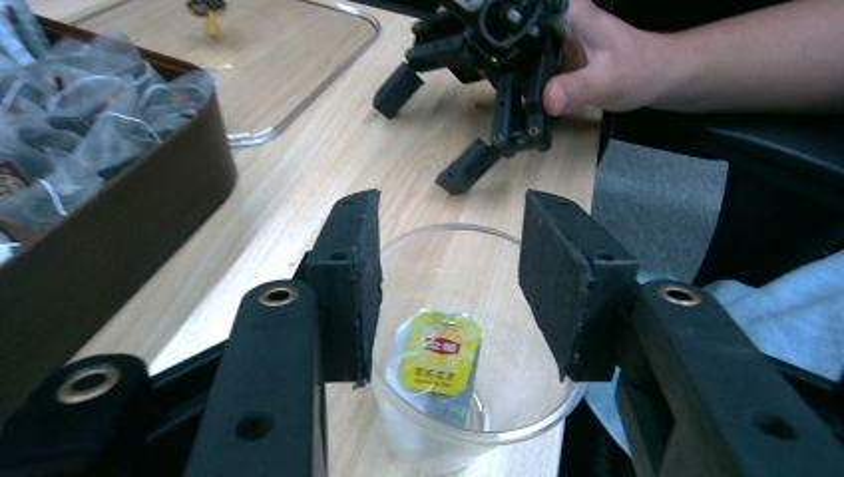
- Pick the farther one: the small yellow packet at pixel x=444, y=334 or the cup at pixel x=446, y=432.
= small yellow packet
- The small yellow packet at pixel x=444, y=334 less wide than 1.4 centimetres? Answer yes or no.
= no
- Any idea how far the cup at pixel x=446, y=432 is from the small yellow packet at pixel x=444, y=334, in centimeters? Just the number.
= 6.1
